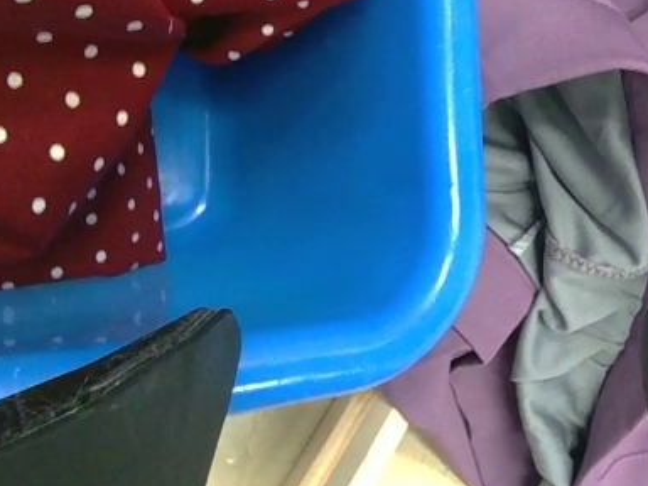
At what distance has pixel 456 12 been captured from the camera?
187 mm

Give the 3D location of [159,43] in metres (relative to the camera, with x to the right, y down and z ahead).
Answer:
(-0.036, -0.046, 0.173)

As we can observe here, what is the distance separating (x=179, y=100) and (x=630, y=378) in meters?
0.214

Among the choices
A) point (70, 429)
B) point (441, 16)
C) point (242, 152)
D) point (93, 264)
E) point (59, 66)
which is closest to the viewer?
point (70, 429)

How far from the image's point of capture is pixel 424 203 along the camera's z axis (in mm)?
190

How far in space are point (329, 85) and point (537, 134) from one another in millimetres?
90

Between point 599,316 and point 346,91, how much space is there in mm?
153

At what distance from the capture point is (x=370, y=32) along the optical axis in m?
0.206

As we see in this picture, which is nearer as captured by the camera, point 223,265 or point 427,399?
point 223,265

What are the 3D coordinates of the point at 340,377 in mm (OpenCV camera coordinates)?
(5, 31, 174)

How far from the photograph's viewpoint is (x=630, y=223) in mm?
252

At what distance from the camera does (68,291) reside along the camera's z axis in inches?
8.47

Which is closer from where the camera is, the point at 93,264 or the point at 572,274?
the point at 93,264

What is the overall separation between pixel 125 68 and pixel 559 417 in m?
0.239

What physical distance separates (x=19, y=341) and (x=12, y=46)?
0.200ft

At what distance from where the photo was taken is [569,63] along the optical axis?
0.186 m

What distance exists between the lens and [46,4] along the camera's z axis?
0.489 feet

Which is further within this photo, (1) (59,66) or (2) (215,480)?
(2) (215,480)

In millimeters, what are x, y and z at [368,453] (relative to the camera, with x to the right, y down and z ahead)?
(18, 77, 272)

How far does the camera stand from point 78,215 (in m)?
0.215

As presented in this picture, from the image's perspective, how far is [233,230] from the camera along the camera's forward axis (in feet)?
0.865

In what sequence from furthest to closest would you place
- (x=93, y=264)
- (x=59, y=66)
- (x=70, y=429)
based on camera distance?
1. (x=93, y=264)
2. (x=59, y=66)
3. (x=70, y=429)

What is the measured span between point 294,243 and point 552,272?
11.3 cm
